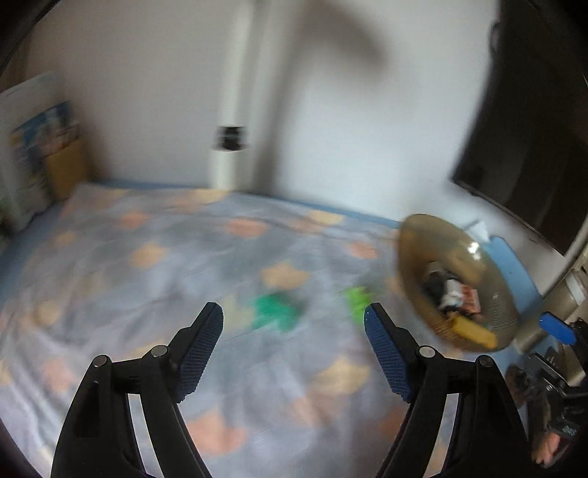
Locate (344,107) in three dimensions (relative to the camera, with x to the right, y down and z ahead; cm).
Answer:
(8.5, -22.1, 30.7)

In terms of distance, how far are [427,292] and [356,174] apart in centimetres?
24.1

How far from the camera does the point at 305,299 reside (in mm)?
270

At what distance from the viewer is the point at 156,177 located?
380 millimetres

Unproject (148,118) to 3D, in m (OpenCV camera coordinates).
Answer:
(-0.257, -0.229, 0.298)

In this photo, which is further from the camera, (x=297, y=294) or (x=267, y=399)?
(x=297, y=294)

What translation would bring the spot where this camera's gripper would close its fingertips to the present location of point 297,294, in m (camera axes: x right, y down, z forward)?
(0.008, 0.025, 0.142)

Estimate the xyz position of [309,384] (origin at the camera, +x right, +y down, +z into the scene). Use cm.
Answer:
(1.8, 13.7, 19.3)

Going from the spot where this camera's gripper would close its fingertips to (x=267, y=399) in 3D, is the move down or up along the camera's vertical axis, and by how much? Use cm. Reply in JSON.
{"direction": "down", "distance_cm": 10.9}

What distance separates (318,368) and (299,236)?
0.196 meters

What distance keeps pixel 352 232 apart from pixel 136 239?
1.133 ft

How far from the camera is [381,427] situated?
16.1 centimetres

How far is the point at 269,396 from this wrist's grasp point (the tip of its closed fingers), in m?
0.119

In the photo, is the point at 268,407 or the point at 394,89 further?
the point at 394,89

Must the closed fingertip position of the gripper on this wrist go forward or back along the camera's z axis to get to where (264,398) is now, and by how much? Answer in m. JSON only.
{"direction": "forward", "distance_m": 0.045}

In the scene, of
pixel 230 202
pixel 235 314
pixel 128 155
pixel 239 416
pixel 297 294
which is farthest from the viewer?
pixel 128 155

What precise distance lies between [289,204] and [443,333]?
11.22 inches

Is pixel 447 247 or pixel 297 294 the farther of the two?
pixel 447 247

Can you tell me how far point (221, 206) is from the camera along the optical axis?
316 mm

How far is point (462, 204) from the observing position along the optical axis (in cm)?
41.1

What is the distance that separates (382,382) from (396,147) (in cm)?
36.8

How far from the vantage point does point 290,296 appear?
26.9 cm

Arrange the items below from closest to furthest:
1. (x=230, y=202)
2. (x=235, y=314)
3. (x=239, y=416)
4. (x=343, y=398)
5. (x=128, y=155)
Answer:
(x=239, y=416), (x=343, y=398), (x=235, y=314), (x=230, y=202), (x=128, y=155)

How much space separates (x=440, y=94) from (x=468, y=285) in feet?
1.182

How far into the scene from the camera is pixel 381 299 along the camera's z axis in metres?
0.289

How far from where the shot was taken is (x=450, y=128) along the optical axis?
0.301 metres

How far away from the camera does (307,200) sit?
0.428 meters
